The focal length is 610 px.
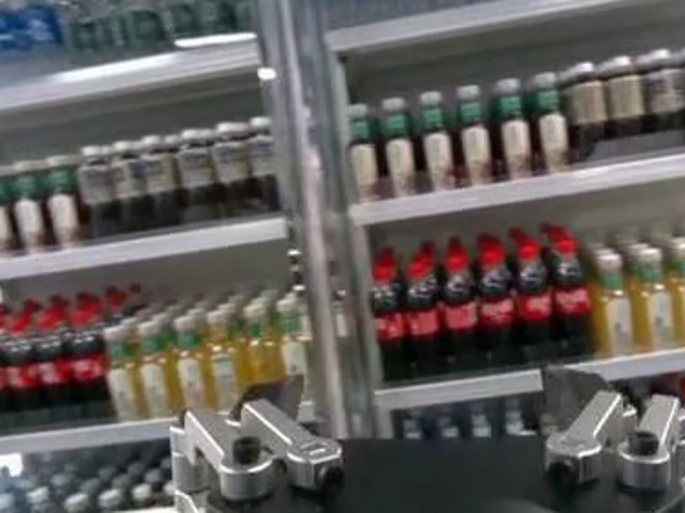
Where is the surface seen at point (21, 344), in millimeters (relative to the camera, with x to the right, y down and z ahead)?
(-640, 176, 1293)

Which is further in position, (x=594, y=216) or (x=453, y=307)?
(x=594, y=216)

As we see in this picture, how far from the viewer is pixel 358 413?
111.8 cm

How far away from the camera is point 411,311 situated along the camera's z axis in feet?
3.742

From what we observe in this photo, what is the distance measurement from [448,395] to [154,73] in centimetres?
83.6

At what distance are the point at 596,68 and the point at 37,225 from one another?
1.149 metres

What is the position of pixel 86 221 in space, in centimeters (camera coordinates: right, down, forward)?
(-51.7, -7.1, 130.0)

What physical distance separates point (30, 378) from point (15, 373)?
31 mm

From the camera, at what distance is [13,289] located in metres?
1.658

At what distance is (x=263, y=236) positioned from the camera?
46.34 inches

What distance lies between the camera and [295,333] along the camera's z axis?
1.198 metres

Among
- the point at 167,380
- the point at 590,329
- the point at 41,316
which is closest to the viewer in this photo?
the point at 590,329

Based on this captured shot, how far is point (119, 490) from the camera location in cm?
129.6

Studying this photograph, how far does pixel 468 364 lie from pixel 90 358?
2.467 ft

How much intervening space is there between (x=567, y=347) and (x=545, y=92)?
1.584 feet

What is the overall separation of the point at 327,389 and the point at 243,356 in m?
0.229

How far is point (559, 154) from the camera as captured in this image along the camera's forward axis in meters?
1.098

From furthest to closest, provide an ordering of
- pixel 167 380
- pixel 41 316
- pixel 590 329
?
1. pixel 41 316
2. pixel 167 380
3. pixel 590 329

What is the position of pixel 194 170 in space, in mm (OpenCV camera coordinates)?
(-288, -170, 1236)

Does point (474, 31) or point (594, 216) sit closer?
point (474, 31)

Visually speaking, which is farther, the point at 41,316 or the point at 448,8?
the point at 41,316

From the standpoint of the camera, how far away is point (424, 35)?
115.3 cm

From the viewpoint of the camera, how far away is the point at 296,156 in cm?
104.2
